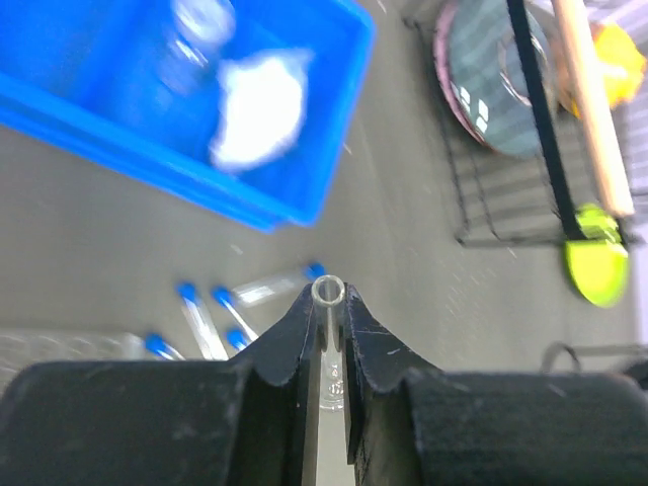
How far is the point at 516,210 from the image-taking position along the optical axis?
54.0cm

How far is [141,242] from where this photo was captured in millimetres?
316

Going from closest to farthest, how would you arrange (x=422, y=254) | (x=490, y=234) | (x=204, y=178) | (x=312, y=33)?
1. (x=204, y=178)
2. (x=312, y=33)
3. (x=422, y=254)
4. (x=490, y=234)

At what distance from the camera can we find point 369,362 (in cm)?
7.7

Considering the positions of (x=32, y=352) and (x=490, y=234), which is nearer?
(x=32, y=352)

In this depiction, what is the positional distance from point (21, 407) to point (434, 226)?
0.462 meters

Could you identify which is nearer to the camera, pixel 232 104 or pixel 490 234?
pixel 232 104

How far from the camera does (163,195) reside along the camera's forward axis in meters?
0.327

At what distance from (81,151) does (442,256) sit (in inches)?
14.77

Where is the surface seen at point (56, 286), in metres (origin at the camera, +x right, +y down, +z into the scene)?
(-0.200, 0.031, 0.287)

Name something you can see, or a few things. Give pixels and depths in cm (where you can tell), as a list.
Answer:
- blue plastic bin (152, 152): 24.7 cm
- thin clear glass rod (330, 339)

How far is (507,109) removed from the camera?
46.5 centimetres

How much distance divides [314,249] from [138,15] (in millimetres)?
253

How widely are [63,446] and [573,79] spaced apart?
359 mm

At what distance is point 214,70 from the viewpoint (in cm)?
34.8

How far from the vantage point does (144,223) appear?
31.9 centimetres

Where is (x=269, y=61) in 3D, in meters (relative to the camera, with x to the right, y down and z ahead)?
(-0.045, -0.137, 0.296)

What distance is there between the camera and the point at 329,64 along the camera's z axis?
37.5 cm
